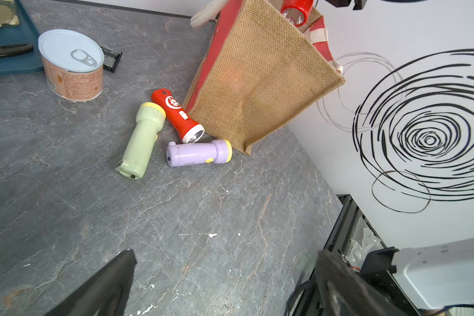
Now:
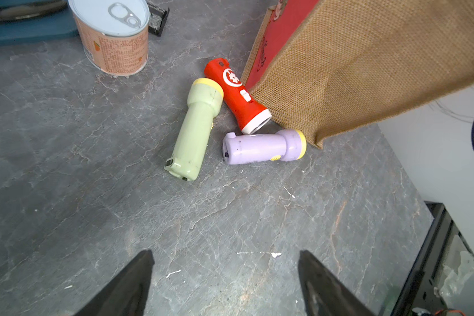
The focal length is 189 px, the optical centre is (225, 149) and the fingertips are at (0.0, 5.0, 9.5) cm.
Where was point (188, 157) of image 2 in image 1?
[135, 158]
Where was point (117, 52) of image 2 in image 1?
[76, 83]
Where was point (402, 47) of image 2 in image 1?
[275, 81]
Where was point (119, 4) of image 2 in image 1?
[80, 50]
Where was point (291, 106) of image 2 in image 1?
[220, 123]
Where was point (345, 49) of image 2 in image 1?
[246, 83]
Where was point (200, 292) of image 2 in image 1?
[146, 266]
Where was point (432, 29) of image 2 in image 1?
[286, 71]
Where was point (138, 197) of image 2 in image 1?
[92, 193]
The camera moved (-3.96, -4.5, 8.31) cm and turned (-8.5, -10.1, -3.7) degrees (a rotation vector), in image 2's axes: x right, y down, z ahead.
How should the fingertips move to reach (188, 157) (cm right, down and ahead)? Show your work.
Same point in image 1: (135, 158)
Lens distortion: small
Without the rotation = (135, 158) rotated by (8.5, 10.1, 3.7) degrees = (173, 126)
Disparity in y = 126 − 157 = -31 px
Pixels from centre = 126 − 149 = -23 px
Depth = (focal length × move down − pixels from centre × move ahead) / disparity = (189 × (-4.5) − (-23) × 8.31) / (-31) = (-850.5 − (-191.13)) / (-31) = -659.37 / (-31) = 21.3 cm
Right of the camera = (x − centre x) × depth / focal length = (188 − 225) × 21.3 / 189 = -4.2 cm
Down from the camera = (y − centre y) × depth / focal length = (157 − 149) × 21.3 / 189 = 0.9 cm
From the fingertips = (right, down, depth) − fingertips = (-4.2, 0.9, 21.3) − (0.0, 5.0, 9.5) = (-4.2, -4.1, 11.8) cm
Would the fingertips close on that exact spot? no
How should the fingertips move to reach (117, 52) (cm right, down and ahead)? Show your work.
Same point in image 1: (76, 83)
Lens distortion: small
Without the rotation = (76, 83) rotated by (8.5, 10.1, 3.7) degrees = (121, 51)
Disparity in x = 121 − 117 = 4 px, too small to triangulate
Estimated depth ≈ 21.2 cm
Right of the camera ≈ -12.2 cm
Down from the camera ≈ -10.2 cm
From the fingertips = (right, down, depth) − fingertips = (-12.2, -10.2, 21.2) − (0.0, 5.0, 9.5) = (-12.2, -15.2, 11.7) cm
Would the fingertips close on that exact spot? no
